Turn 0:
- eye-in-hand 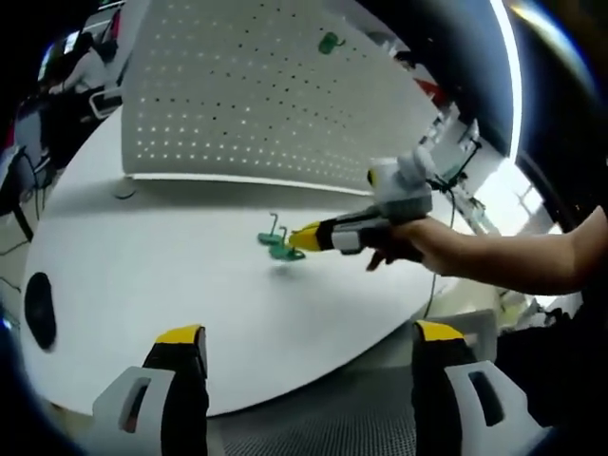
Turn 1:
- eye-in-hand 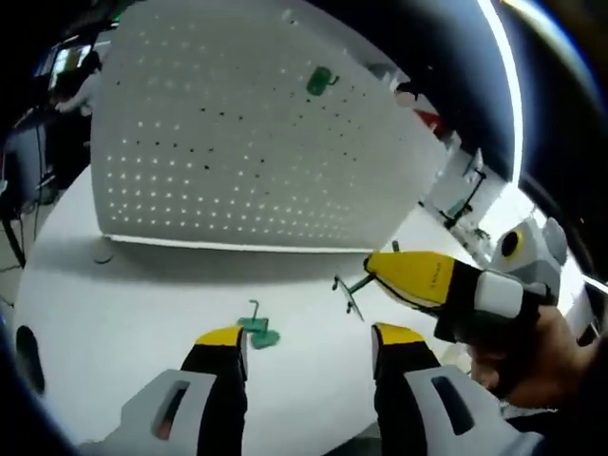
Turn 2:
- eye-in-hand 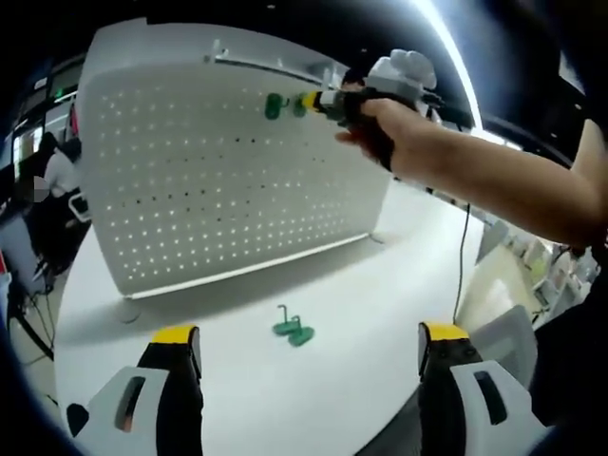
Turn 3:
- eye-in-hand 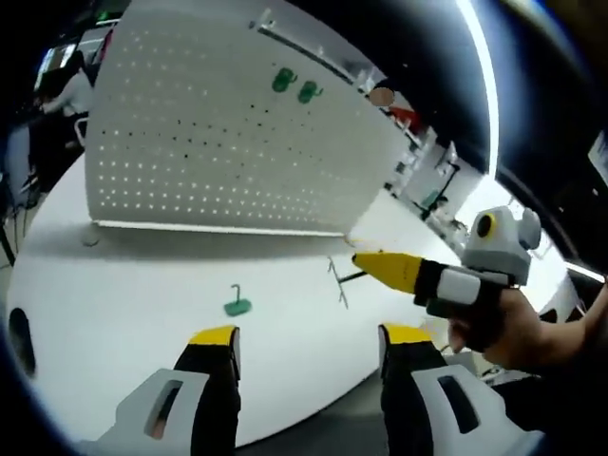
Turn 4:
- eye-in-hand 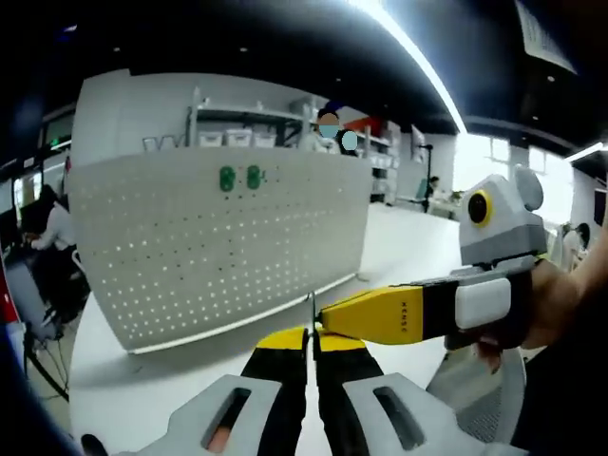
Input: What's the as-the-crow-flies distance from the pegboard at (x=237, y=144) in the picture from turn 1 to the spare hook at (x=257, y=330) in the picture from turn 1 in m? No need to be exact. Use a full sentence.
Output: The spare hook at (x=257, y=330) in the picture from turn 1 lies at a distance from the pegboard at (x=237, y=144) in the picture from turn 1 of about 0.26 m.
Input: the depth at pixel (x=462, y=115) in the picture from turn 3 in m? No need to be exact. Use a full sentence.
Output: The camera sees pixel (x=462, y=115) in the picture from turn 3 at a depth of 2.52 m.
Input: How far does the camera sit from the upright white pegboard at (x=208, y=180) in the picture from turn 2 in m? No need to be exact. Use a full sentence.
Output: The upright white pegboard at (x=208, y=180) in the picture from turn 2 is at a depth of 0.27 m.
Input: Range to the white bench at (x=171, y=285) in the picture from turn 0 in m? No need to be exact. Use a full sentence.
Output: Relative to the camera, the white bench at (x=171, y=285) in the picture from turn 0 sits at a depth of 0.21 m.
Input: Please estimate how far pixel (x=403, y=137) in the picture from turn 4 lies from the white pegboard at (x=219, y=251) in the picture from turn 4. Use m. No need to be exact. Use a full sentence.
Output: The Euclidean distance from pixel (x=403, y=137) in the picture from turn 4 to the white pegboard at (x=219, y=251) in the picture from turn 4 measures 5.64 m.
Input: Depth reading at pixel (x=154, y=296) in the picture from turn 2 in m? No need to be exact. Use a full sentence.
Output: The distance from the camera to pixel (x=154, y=296) in the picture from turn 2 is 0.28 m.
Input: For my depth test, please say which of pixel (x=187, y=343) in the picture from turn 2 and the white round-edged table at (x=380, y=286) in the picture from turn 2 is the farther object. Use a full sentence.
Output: Comparing how far pixel (x=187, y=343) in the picture from turn 2 and the white round-edged table at (x=380, y=286) in the picture from turn 2 are from the camera, the farther is the white round-edged table at (x=380, y=286) in the picture from turn 2.
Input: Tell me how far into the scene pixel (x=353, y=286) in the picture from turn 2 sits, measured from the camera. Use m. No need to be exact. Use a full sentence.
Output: Pixel (x=353, y=286) in the picture from turn 2 has a depth from the camera of 0.42 m.
